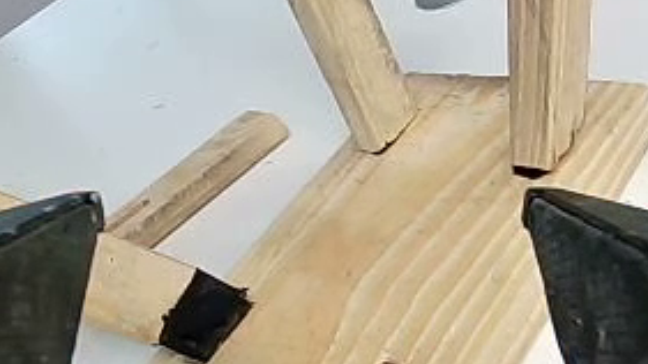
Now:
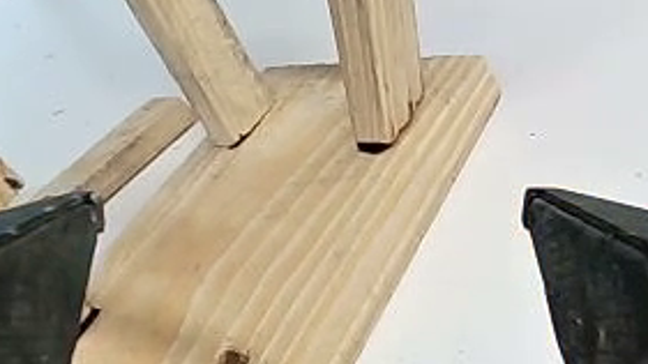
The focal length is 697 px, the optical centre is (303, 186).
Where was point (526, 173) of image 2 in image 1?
hidden
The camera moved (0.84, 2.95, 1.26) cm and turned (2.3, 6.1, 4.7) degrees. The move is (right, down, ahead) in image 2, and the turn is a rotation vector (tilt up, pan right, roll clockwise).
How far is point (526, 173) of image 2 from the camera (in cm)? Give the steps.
Same point in image 1: hidden, so can't triangulate
Depth ≈ 28.8 cm
